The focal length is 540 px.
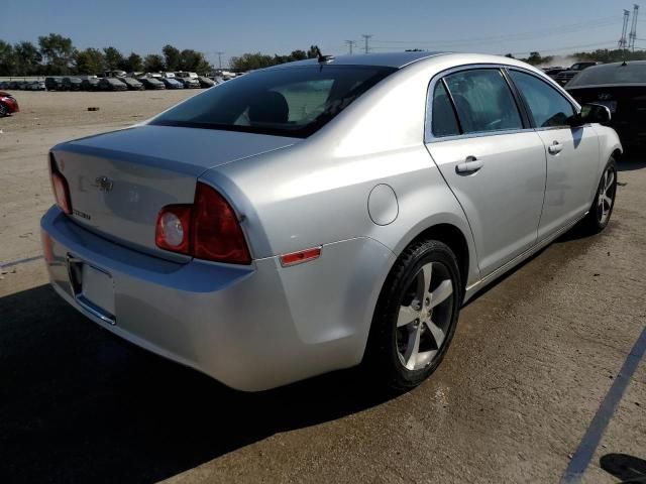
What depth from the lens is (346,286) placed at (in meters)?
2.06

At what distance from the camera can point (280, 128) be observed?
235 cm

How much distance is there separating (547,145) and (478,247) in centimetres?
104

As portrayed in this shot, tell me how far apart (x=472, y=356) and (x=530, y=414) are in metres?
0.55

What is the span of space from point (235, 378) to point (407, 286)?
0.84 m

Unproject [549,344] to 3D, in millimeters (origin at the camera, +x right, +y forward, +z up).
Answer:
(1278, 3031, -578)

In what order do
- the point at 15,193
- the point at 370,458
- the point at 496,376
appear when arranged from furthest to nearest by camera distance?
the point at 15,193 > the point at 496,376 > the point at 370,458

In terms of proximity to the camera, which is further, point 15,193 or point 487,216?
point 15,193

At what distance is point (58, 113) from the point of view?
23.7 m

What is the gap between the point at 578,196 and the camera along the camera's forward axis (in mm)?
4055

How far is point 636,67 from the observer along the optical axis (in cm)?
875

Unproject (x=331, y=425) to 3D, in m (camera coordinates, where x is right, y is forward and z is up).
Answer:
(0.04, 2.38, -0.81)

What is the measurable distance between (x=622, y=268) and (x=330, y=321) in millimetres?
3070

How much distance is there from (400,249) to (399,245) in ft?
0.07

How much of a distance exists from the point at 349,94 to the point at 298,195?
773mm

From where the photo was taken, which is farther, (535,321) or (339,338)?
(535,321)

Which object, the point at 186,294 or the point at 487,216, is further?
the point at 487,216

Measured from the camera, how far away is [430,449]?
2209mm

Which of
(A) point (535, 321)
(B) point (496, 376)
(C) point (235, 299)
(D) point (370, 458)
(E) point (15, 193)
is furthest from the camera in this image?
(E) point (15, 193)

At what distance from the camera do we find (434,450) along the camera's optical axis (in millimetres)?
2203

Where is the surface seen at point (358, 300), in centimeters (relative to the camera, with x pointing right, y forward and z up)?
(14, 211, -23)

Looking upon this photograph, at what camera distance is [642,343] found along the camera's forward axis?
3.02 meters

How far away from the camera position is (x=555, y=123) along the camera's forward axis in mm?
3727
